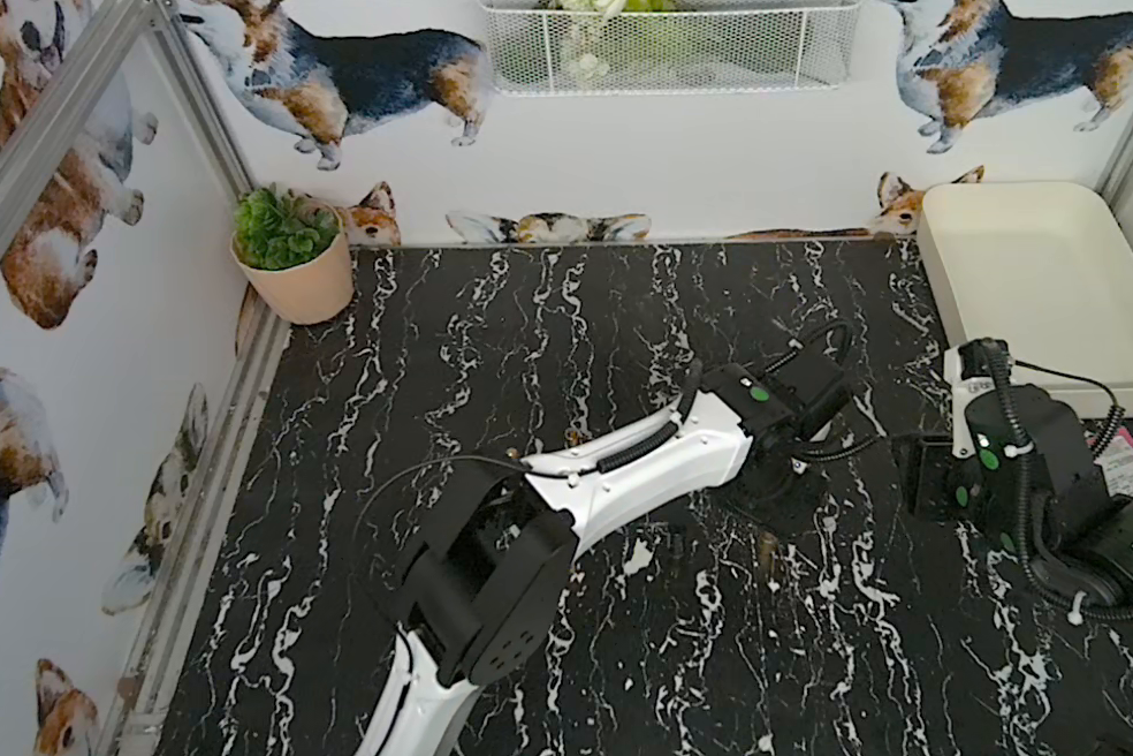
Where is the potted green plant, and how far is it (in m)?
(289, 244), 1.047 m
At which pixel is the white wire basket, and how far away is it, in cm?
(783, 15), 85.5 cm
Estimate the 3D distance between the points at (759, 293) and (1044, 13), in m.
0.487
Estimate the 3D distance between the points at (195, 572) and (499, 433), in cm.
36.3
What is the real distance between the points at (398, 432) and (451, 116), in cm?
40.9
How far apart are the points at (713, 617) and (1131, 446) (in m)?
0.548
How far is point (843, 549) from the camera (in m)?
0.946
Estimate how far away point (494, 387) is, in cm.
108.6
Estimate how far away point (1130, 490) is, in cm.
98.2
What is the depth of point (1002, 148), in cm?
116.2
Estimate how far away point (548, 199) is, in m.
1.231
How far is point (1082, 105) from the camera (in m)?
1.121
